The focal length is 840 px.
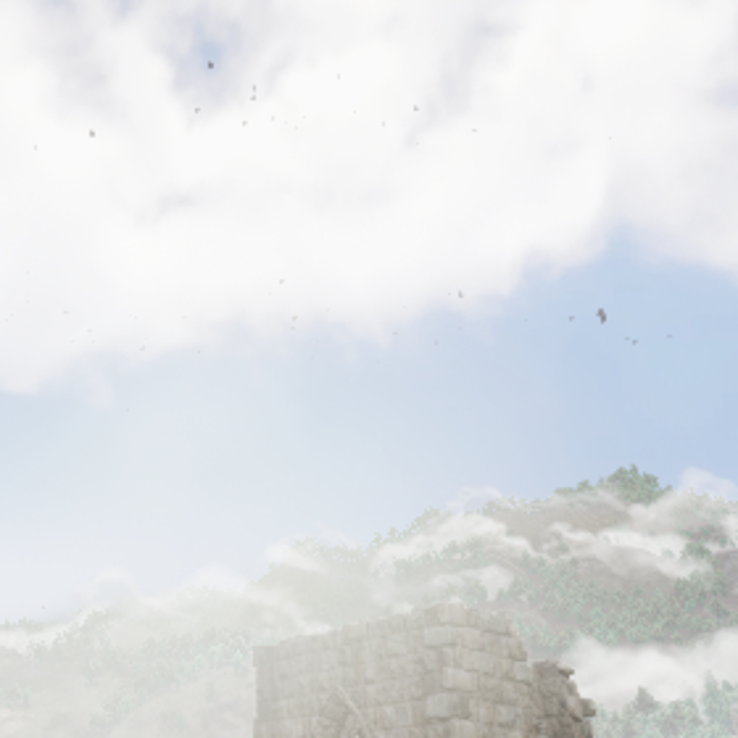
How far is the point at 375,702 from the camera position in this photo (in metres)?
16.6

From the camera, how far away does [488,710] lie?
15.8 m

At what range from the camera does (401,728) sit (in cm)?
1593

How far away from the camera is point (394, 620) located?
665 inches

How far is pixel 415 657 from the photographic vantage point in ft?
53.3

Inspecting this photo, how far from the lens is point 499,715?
1592 centimetres

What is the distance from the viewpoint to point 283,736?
1813 centimetres

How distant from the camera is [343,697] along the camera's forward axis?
1714cm
